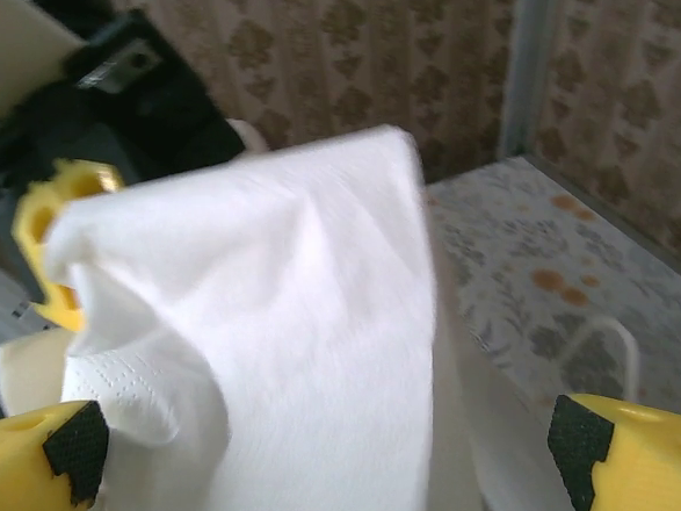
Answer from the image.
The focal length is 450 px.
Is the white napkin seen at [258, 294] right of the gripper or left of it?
left
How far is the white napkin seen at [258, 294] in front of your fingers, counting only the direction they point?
2.4 cm
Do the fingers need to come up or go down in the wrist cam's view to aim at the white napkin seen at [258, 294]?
up
